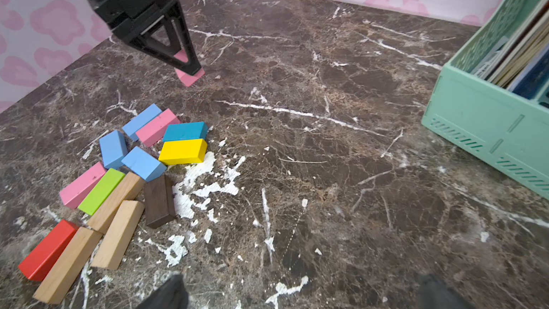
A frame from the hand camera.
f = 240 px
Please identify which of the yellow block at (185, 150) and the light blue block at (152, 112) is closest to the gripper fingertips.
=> the yellow block
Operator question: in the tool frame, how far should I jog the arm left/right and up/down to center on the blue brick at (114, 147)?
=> left: 288 millimetres; down: 68 millimetres
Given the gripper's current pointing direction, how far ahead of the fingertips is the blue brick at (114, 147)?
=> 262 millimetres
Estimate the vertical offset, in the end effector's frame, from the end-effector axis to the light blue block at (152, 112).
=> down: 33 millimetres
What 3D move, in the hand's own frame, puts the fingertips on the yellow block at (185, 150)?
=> left: 169 millimetres; down: 62 millimetres; forward: 241 millimetres
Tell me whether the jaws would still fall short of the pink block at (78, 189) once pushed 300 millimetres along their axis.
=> no
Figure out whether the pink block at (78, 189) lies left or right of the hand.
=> left
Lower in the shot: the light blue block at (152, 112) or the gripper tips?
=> the gripper tips
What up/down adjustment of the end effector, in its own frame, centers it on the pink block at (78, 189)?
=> down: 102 millimetres
